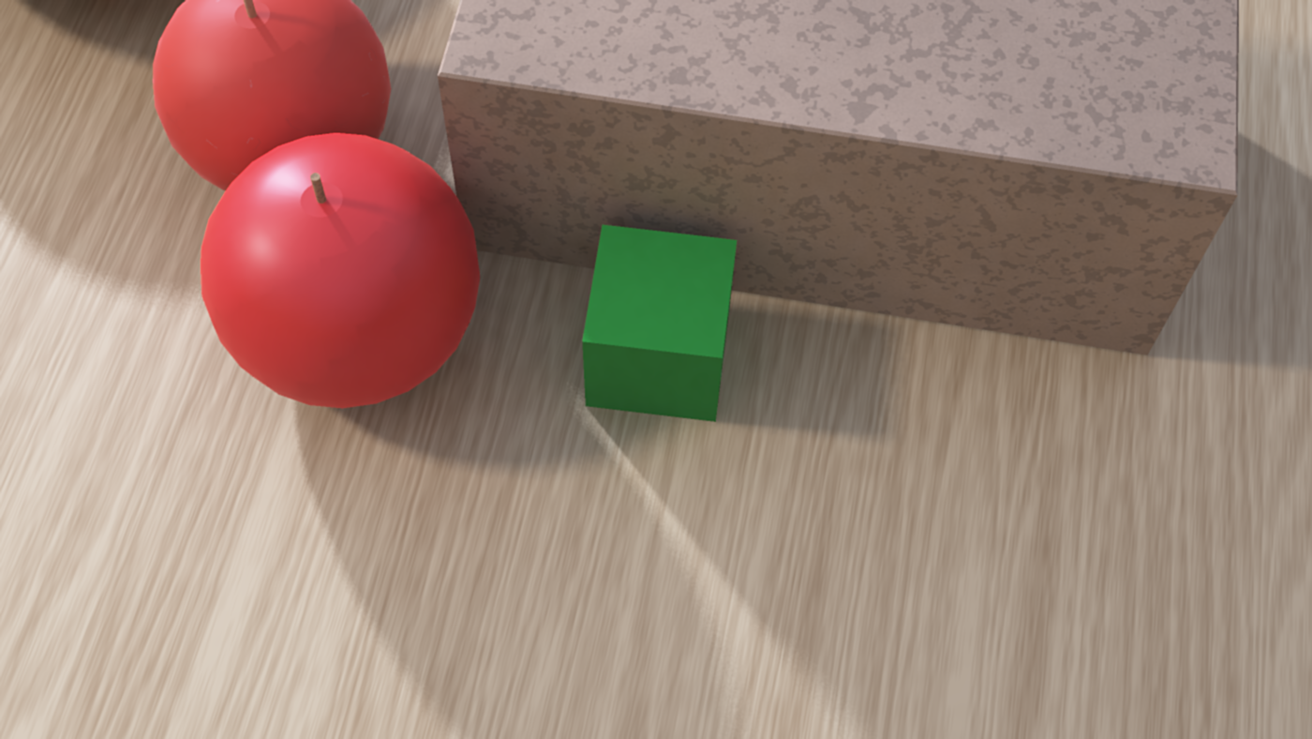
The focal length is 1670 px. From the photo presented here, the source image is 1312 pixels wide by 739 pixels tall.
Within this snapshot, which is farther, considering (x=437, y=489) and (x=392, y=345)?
(x=437, y=489)

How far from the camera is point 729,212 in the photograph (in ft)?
1.52

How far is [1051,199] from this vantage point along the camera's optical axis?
0.43 meters

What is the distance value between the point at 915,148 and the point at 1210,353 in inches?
5.09

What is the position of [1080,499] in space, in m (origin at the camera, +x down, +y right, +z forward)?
(0.036, 0.119, 0.468)

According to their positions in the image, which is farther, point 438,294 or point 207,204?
point 207,204

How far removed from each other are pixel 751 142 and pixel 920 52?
5.1 centimetres

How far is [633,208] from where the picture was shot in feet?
1.54

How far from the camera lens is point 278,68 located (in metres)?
0.46

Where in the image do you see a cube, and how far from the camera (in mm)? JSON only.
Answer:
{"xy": [658, 323], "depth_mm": 449}

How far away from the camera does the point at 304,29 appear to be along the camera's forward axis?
46.6cm

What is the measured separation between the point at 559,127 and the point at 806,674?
15.9 cm

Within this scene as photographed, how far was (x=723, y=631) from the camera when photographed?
447mm

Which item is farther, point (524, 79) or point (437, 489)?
point (437, 489)

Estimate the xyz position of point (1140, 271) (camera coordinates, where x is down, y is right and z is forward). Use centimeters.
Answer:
(-2.7, 13.2, 45.3)

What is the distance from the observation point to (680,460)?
0.47 meters

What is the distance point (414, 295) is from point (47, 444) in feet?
0.41

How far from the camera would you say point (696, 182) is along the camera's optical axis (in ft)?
1.49
